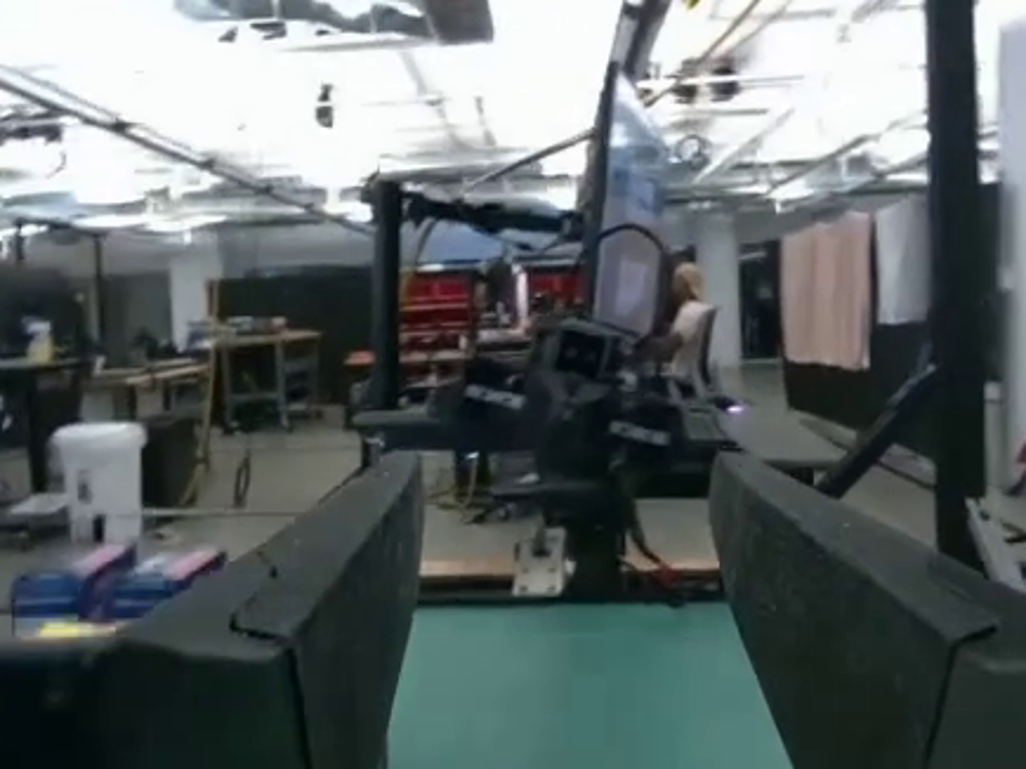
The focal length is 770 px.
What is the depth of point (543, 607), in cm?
77.1
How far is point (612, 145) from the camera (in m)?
1.139
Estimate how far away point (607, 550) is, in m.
0.789
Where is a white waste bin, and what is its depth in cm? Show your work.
Pixel: (97, 449)
Edge pixels: (99, 423), (99, 517)
Apparent span = 517 − 423 = 94 px
True span ≈ 50.3 cm
Distance = focal length × true span ÷ apparent span = 770 × 50.3 ÷ 94 = 412.0 cm
